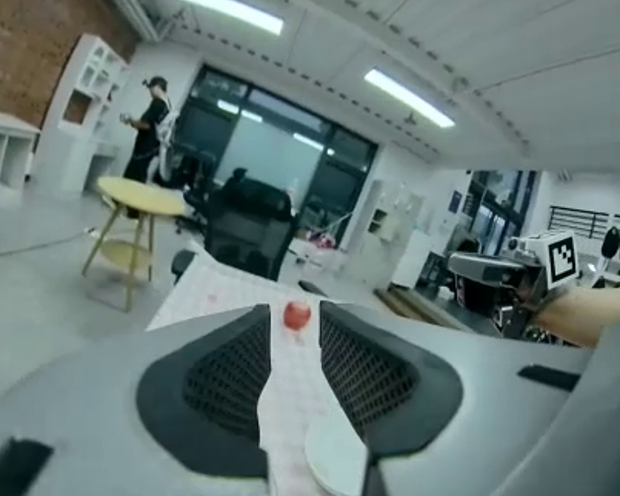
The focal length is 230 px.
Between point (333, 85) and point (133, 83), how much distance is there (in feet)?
10.969

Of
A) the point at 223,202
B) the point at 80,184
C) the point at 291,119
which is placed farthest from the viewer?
the point at 291,119

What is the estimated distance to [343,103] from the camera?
3560 mm

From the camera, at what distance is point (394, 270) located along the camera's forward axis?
4.219 meters

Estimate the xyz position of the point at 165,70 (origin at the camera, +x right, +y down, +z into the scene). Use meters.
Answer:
(-2.334, -2.761, 2.596)

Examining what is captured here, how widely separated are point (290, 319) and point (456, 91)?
9.010 feet

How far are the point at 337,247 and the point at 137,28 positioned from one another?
17.006 ft

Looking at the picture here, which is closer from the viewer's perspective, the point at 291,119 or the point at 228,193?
the point at 228,193

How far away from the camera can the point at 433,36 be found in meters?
1.469

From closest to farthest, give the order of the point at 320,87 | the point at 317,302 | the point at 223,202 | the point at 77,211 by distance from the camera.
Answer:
the point at 317,302
the point at 223,202
the point at 77,211
the point at 320,87

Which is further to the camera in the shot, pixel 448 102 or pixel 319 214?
pixel 319 214

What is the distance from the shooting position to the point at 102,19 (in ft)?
4.396

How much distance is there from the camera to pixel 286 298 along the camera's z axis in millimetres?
854

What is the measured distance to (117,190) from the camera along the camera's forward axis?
1.125 m

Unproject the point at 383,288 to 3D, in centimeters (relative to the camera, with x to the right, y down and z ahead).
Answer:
(132.5, 75.7, 424.6)

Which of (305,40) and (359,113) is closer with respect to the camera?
(305,40)

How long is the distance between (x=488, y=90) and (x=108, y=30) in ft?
16.085

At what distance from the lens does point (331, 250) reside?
13.341 ft

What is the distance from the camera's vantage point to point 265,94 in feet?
11.331

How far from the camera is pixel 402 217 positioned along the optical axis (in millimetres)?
3998

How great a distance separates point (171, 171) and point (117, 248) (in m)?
2.511

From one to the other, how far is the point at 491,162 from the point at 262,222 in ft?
13.179

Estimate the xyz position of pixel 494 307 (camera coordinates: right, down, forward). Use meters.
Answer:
(0.271, 0.099, 0.307)
